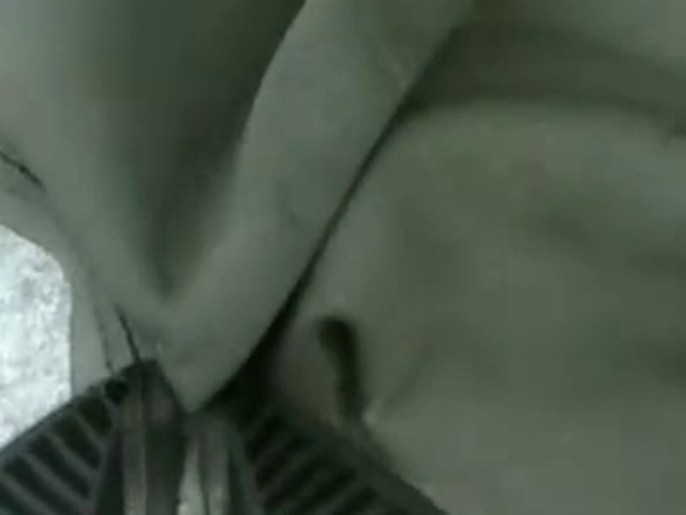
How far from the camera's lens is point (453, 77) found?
0.425 feet

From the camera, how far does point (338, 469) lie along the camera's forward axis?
0.355 ft

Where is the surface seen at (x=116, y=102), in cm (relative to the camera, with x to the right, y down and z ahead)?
(-2.8, -1.9, 12.5)

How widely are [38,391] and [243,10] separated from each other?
0.069 m

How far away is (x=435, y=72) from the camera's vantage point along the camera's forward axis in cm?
13.0

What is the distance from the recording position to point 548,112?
12.8cm

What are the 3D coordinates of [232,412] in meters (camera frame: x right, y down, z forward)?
(-0.013, 0.018, 0.122)

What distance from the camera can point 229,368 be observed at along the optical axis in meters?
0.128

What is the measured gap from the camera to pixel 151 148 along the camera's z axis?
12.7 centimetres

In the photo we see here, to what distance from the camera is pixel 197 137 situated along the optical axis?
128mm

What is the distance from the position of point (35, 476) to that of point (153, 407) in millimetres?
19

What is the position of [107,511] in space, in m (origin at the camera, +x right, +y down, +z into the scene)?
(-0.024, 0.026, 0.106)

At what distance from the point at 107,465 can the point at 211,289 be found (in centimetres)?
2.7

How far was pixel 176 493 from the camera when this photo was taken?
122 mm

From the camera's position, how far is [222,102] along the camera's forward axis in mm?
129
